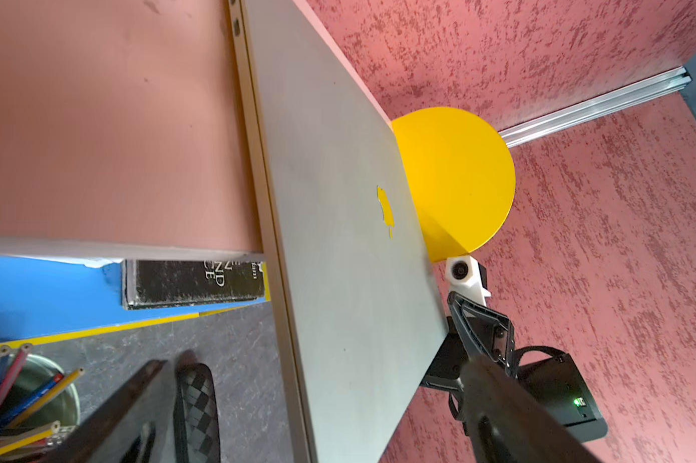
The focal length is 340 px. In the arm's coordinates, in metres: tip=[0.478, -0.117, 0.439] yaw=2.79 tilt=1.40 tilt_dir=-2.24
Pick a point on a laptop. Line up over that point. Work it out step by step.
Laptop: pixel (355, 298)
Where the gripper would land: (289, 378)
Gap right in the picture ≈ 0.046 m
Gap up in the picture ≈ 0.040 m
Picture right, in the arm's axes = (cos(yaw), sin(yaw)) = (cos(2.79), sin(2.79)) = (-0.939, 0.344)
Picture up, in the arm's axes = (-sin(yaw), cos(yaw)) = (-0.344, -0.939)
Move = gap right · picture right + gap up · picture up = 0.046 · (-0.939, 0.344) + 0.040 · (-0.344, -0.939) = (-0.057, -0.022) m
New position = tip + move = (0.478, -0.117) + (-0.057, -0.022) = (0.421, -0.139) m
Length of the move = √((-0.057)² + (-0.022)²) = 0.061 m
Lined up before the move (within 0.02 m)? 0.061 ≥ 0.02, so no
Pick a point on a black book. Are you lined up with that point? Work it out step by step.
Black book: pixel (158, 283)
Where the gripper would land: (289, 378)
Gap right in the picture ≈ 0.114 m (measured parallel to the ground, though from here the point appears left of the landing spot)
Gap up in the picture ≈ 0.142 m
Picture right, in the arm's axes = (cos(yaw), sin(yaw)) = (cos(2.79), sin(2.79)) = (-0.939, 0.344)
Picture up, in the arm's axes = (-sin(yaw), cos(yaw)) = (-0.344, -0.939)
Move = gap right · picture right + gap up · picture up = 0.114 · (-0.939, 0.344) + 0.142 · (-0.344, -0.939) = (-0.156, -0.094) m
New position = tip + move = (0.478, -0.117) + (-0.156, -0.094) = (0.322, -0.211) m
Length of the move = √((-0.156)² + (-0.094)²) = 0.182 m
Lined up (within 0.02 m)? 0.182 ≥ 0.02, so no
